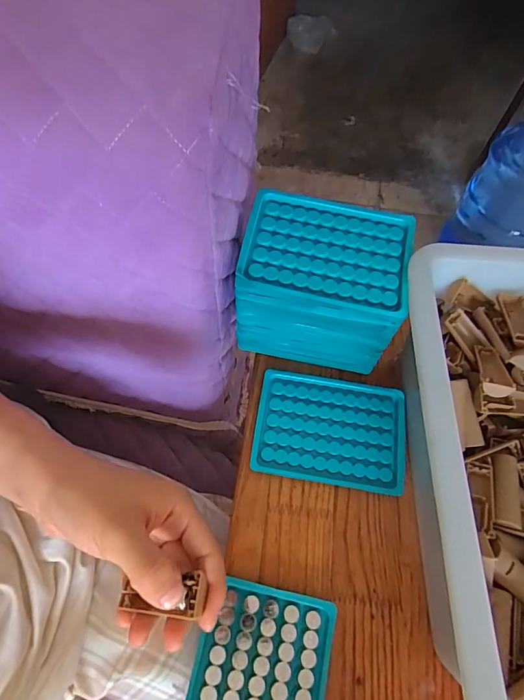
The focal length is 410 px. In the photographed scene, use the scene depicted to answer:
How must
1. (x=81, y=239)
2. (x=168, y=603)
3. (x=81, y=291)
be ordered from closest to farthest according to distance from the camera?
(x=168, y=603)
(x=81, y=239)
(x=81, y=291)

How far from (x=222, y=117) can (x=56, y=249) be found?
0.471 ft

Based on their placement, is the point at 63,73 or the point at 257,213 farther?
the point at 257,213

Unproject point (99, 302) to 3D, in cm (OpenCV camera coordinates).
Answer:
(-12.6, -3.7, 32.1)

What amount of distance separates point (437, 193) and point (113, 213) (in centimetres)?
120.4

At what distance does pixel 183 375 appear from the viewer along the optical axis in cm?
39.6

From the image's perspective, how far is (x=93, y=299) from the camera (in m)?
0.319

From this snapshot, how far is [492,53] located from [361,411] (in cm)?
144.7

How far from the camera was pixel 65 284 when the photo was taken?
0.310 metres

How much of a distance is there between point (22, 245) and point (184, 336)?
5.19 inches

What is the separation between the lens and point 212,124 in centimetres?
22.5

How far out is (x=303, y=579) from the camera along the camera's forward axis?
32.4cm

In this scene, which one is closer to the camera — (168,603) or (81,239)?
(168,603)

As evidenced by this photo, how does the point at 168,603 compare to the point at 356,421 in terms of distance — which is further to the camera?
the point at 356,421

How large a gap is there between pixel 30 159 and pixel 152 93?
0.080 meters

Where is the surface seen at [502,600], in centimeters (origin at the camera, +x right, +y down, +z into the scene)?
(14.5, 15.1, 25.0)

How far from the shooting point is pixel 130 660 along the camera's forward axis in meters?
0.308

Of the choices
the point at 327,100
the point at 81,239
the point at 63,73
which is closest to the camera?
the point at 63,73

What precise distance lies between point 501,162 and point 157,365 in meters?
0.924

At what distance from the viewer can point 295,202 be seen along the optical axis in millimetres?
341

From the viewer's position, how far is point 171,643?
20.7 cm

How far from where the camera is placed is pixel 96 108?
0.222 meters

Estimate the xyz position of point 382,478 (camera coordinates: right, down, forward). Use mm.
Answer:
(104, 111, 356)
